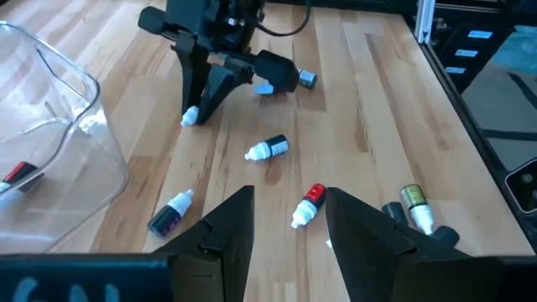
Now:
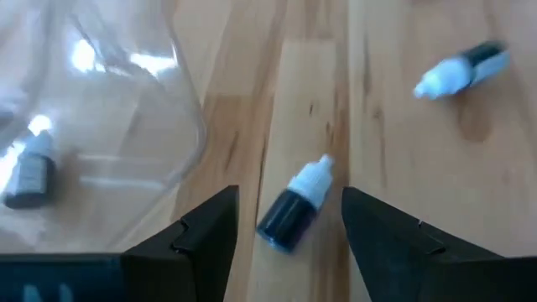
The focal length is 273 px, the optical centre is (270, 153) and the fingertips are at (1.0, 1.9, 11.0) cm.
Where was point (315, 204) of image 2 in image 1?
[179, 212]
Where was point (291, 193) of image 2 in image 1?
[168, 206]
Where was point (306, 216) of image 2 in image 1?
[174, 218]
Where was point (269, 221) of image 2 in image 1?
[154, 220]
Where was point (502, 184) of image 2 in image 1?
[278, 206]
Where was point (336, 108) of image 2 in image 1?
[205, 166]
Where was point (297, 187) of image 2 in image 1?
[171, 204]
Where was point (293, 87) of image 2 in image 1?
[183, 153]
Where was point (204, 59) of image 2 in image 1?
[132, 134]
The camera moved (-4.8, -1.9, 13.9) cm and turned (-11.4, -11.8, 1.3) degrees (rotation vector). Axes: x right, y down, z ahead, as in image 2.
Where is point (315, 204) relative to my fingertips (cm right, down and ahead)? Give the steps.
Match in image 1: (179, 212)
Lens distortion: small
Without the rotation = (179, 212) rotated by (11.4, 11.8, -1.3) degrees = (240, 157)
Disparity in x = 240 − 315 = -75 px
Pixels from centre = 240 − 270 = -30 px
Depth = (focal length × move right − pixels from centre × move ahead) / disparity = (273 × (-4.8) − (-30) × 13.9) / (-75) = (-1310.4 − (-417)) / (-75) = -893.4 / (-75) = 11.9 cm
Right of the camera = (x − centre x) × depth / focal length = (315 − 270) × 11.9 / 273 = 2.0 cm
Down from the camera = (y − centre y) × depth / focal length = (204 − 153) × 11.9 / 273 = 2.2 cm
Offset = (right, down, depth) − fingertips = (2.0, 2.2, 11.9) − (1.0, 1.9, 11.0) = (1.0, 0.3, 0.9) cm
Between the fingers? maybe
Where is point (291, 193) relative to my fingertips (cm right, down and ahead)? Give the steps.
Match in image 1: (168, 206)
Lens distortion: small
Without the rotation = (168, 206) rotated by (11.4, 11.8, -1.3) degrees = (230, 151)
Disparity in x = 230 − 291 = -61 px
Pixels from centre = 230 − 270 = -40 px
Depth = (focal length × move right − pixels from centre × move ahead) / disparity = (273 × (-4.8) − (-40) × 13.9) / (-61) = (-1310.4 − (-556)) / (-61) = -754.4 / (-61) = 12.4 cm
Right of the camera = (x − centre x) × depth / focal length = (291 − 270) × 12.4 / 273 = 1.0 cm
Down from the camera = (y − centre y) × depth / focal length = (193 − 153) × 12.4 / 273 = 1.8 cm
Offset = (right, down, depth) − fingertips = (1.0, 1.8, 12.4) − (1.0, 1.9, 11.0) = (0.0, -0.1, 1.4) cm
Between the fingers? maybe
